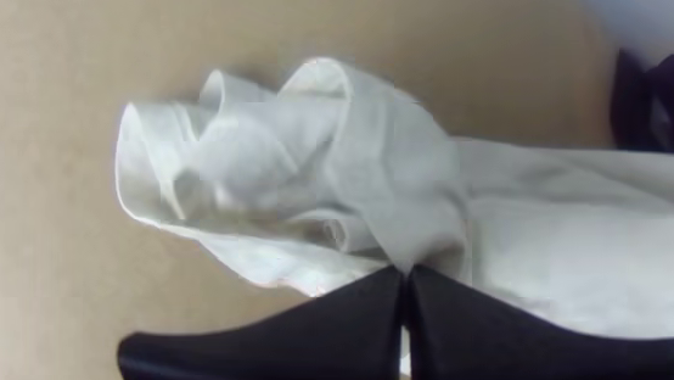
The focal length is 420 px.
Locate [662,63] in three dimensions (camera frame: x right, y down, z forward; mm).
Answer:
(423, -164, 411)

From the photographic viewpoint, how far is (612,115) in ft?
1.472

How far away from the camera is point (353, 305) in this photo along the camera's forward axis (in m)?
0.076

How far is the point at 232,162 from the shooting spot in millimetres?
152

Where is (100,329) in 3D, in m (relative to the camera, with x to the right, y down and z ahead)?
(-0.105, 0.061, 0.156)

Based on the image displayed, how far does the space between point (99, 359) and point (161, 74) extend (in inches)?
5.16

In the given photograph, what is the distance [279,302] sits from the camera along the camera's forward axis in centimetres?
19.7

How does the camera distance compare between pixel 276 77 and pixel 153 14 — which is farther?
pixel 276 77

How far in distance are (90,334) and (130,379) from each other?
0.140m

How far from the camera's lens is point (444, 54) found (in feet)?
0.932

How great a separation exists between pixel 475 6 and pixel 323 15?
0.155 m

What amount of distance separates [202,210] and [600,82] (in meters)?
0.508

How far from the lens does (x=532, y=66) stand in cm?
35.1

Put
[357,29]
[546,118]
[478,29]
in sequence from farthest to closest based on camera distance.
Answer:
[546,118]
[478,29]
[357,29]

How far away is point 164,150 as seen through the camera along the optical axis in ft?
0.514

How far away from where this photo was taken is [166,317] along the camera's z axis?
17.3 centimetres

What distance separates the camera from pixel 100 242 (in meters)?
0.160

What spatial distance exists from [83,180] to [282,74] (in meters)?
0.114

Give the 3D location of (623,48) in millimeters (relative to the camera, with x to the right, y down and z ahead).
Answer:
(446, -223, 522)

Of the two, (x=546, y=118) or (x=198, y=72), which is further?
(x=546, y=118)

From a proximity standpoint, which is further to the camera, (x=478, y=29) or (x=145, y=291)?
(x=478, y=29)

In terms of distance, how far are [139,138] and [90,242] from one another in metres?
0.050

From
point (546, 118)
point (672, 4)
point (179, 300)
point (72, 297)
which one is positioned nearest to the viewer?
point (72, 297)
